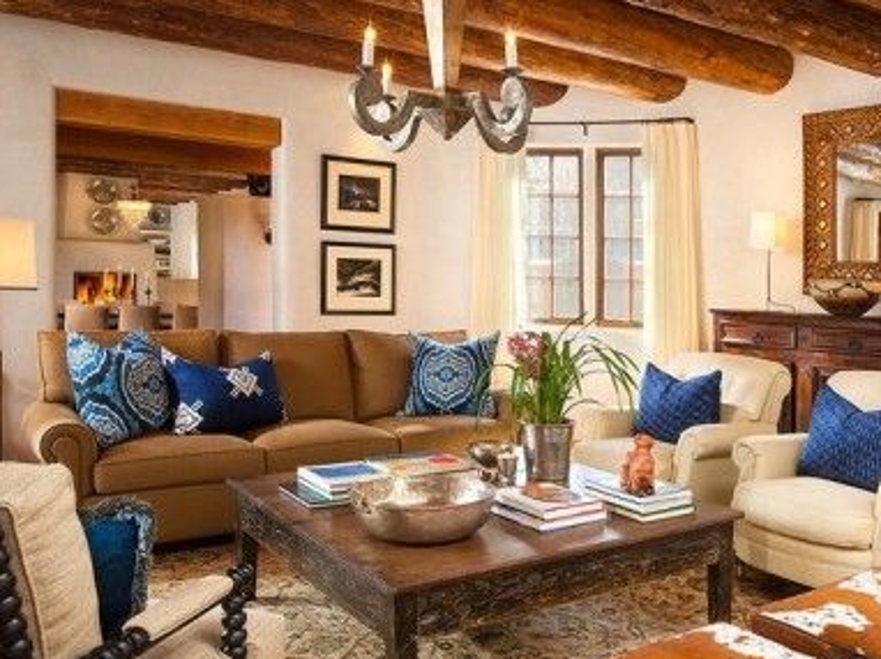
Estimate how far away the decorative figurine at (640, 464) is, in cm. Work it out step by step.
Edges: (639, 433), (638, 495)
Physical size ≈ 19.5 cm
Apparent size = √((639 - 638)² + (495 - 433)²) = 62 px
Focal length ≈ 880 px
Distance from the camera = focal length · physical size / apparent size = 880 · 19.5 / 62 = 276.8 cm
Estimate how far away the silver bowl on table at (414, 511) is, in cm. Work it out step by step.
Edges: (352, 509), (493, 497)
Physical size ≈ 38.9 cm
Apparent size = √((493 - 352)² + (509 - 497)²) = 142 px
Distance from the camera = focal length · physical size / apparent size = 880 · 38.9 / 142 = 241.1 cm
